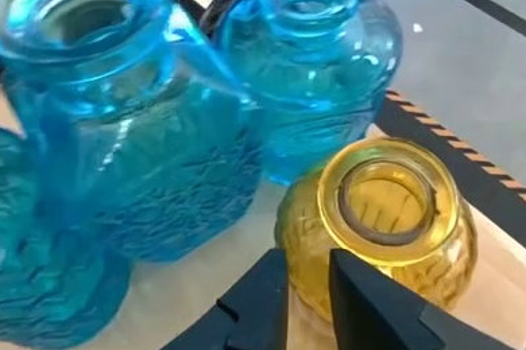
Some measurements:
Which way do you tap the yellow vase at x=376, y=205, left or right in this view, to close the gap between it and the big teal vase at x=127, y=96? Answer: Left
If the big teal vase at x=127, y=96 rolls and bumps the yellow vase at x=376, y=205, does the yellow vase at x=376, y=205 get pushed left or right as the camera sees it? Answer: Right
